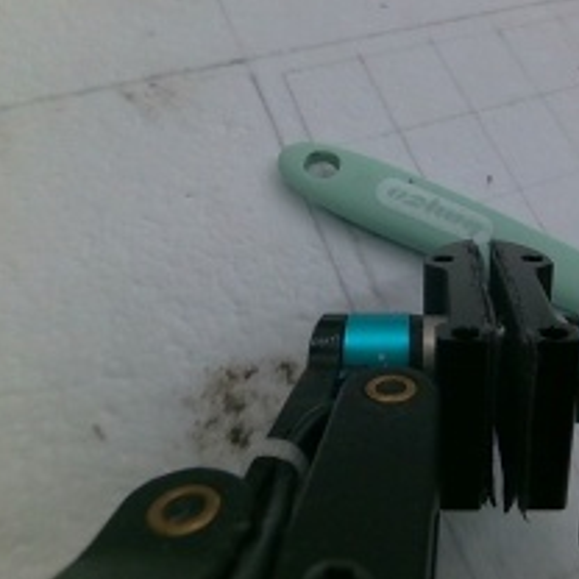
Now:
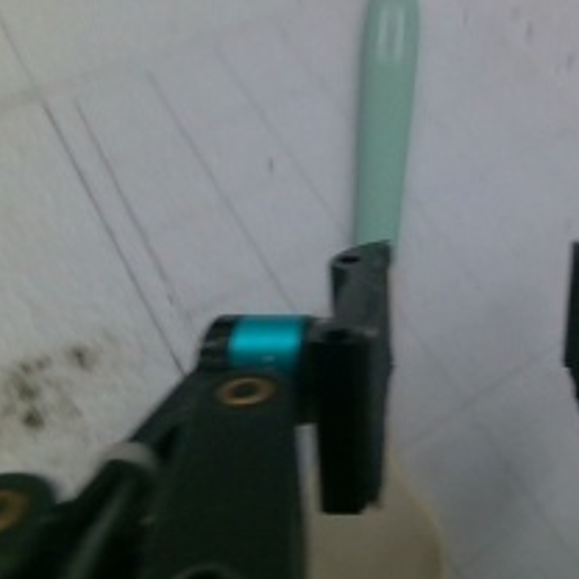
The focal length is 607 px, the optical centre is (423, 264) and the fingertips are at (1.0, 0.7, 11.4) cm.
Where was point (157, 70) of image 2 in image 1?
[368, 55]
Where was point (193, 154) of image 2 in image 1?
[406, 153]
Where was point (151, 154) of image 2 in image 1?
[362, 147]
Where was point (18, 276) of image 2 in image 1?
[222, 266]
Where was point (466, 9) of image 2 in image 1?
out of view
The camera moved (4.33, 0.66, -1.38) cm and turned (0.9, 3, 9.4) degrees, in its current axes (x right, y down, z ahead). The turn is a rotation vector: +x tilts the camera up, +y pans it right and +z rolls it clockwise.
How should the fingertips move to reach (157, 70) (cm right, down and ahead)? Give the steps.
Match in image 1: (368, 55)
Lens distortion: small
Without the rotation = (368, 55) rotated by (-0.9, -3, -9.4) degrees = (303, 78)
Parallax in x = 303 - 157 = 146 px
Pixels from centre = 303 - 423 = -120 px
Depth = (focal length × move right - pixels from centre × move ahead) / parallax = (607 × 4.33 - (-120) × (-1.38)) / 146 = (2628.31 - 165.6) / 146 = 2462.71 / 146 = 16.9 cm
Right of the camera = (x - centre x) × depth / focal length = (157 - 423) × 16.9 / 607 = -7.4 cm
Down from the camera = (y - centre y) × depth / focal length = (70 - 264) × 16.9 / 607 = -5.4 cm
Offset = (right, down, depth) - fingertips = (-7.4, -5.4, 16.9) - (1.0, 0.7, 11.4) = (-8.4, -6.1, 5.5) cm
Between the fingers? no
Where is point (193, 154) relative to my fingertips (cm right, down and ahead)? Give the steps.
Match in image 1: (406, 153)
Lens distortion: small
Without the rotation = (406, 153) rotated by (-0.9, -3, -9.4) degrees = (357, 169)
Parallax in x = 357 - 193 = 164 px
Pixels from centre = 357 - 423 = -66 px
Depth = (focal length × move right - pixels from centre × move ahead) / parallax = (607 × 4.33 - (-66) × (-1.38)) / 164 = (2628.31 - 91.08) / 164 = 2537.23 / 164 = 15.5 cm
Right of the camera = (x - centre x) × depth / focal length = (193 - 423) × 15.5 / 607 = -5.9 cm
Down from the camera = (y - centre y) × depth / focal length = (154 - 264) × 15.5 / 607 = -2.8 cm
Offset = (right, down, depth) - fingertips = (-5.9, -2.8, 15.5) - (1.0, 0.7, 11.4) = (-6.9, -3.5, 4.1) cm
Between the fingers? no
